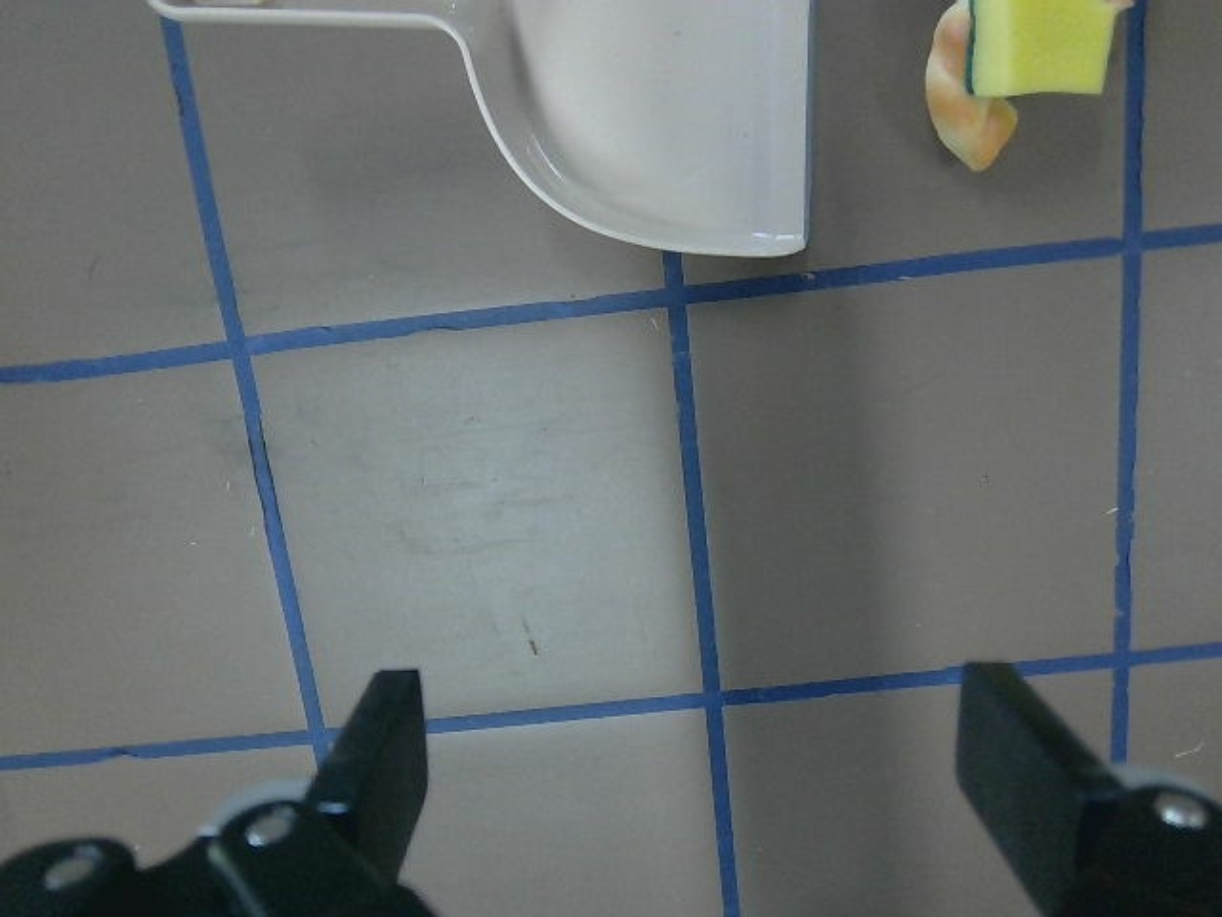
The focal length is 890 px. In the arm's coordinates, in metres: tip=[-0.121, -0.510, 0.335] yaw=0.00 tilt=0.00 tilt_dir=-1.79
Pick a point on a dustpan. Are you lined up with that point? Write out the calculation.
Dustpan: at (652, 115)
Where the gripper would land: (662, 399)
Gap right in the image ≈ -0.003 m
Gap up in the image ≈ 0.145 m
Image right, in the arm's axes = (cos(yaw), sin(yaw)) = (cos(0.00), sin(0.00)) = (1.000, 0.000)
Image up, in the arm's axes = (-sin(yaw), cos(yaw)) = (0.000, 1.000)
Move = gap right * image right + gap up * image up = -0.003 * (1.000, 0.000) + 0.145 * (0.000, 1.000) = (-0.003, 0.145) m
Target = tip + move = (-0.121, -0.510) + (-0.003, 0.145) = (-0.124, -0.365) m
Distance to move = sqrt((-0.003)^2 + 0.145^2) = 0.145 m
Lined up (within 0.02 m)? 0.145 >= 0.02, so no
